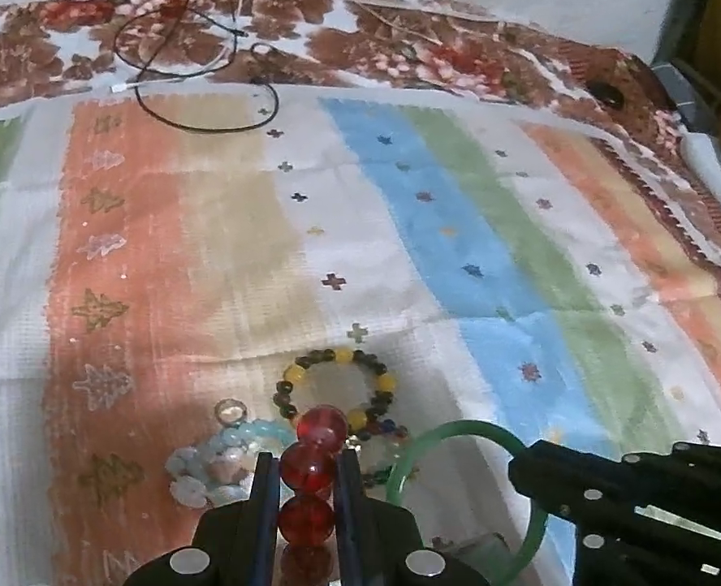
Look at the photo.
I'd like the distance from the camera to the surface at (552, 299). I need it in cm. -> ~47.0 centimetres.
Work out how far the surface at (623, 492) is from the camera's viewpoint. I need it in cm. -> ~15.3 centimetres.
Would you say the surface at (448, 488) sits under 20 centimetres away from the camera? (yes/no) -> No.
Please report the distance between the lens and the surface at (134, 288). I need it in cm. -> ~35.5 centimetres.
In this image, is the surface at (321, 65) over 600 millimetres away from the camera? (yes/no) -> Yes.
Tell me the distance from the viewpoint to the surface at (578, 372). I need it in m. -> ~0.415 metres.
